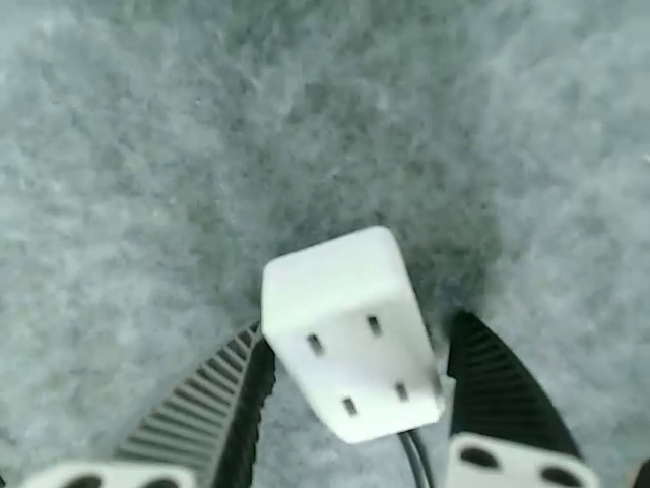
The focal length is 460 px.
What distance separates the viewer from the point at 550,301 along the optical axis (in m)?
0.096

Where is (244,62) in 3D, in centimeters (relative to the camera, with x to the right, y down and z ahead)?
(-1.1, -2.8, 7.3)

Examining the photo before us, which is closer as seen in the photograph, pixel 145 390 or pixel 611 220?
pixel 611 220

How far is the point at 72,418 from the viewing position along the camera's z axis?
11.5 centimetres

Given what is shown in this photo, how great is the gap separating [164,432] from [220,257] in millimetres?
33

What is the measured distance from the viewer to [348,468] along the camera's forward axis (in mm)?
119

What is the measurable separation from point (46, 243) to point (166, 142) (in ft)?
0.115

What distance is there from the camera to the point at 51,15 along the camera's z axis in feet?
0.234

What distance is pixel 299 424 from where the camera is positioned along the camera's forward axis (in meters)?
0.112

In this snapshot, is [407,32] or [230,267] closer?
[407,32]

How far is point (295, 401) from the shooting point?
0.109 m

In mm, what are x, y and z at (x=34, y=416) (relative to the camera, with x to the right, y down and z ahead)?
(-70, 44, 116)

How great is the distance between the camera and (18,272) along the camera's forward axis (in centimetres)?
9.7

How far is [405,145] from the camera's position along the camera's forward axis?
79 millimetres

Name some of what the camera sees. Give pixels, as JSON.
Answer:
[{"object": "white socket block", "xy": [335, 290]}]

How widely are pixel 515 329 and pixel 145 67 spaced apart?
89 mm

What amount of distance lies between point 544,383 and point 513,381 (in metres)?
0.029

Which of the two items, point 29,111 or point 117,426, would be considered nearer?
point 29,111
